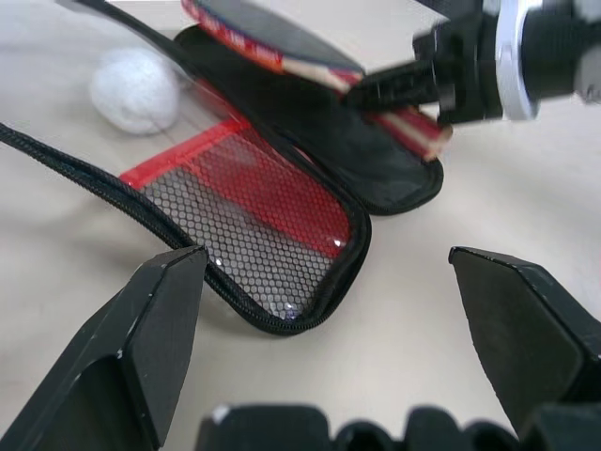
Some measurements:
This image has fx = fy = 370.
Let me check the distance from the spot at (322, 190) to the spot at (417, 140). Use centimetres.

7.0 centimetres

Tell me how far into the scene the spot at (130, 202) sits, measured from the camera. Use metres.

0.154 metres

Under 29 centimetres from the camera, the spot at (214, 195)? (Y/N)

Y

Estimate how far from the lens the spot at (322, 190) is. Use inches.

9.6 inches

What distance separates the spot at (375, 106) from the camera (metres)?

0.237 metres

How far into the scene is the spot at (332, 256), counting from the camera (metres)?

0.218 metres

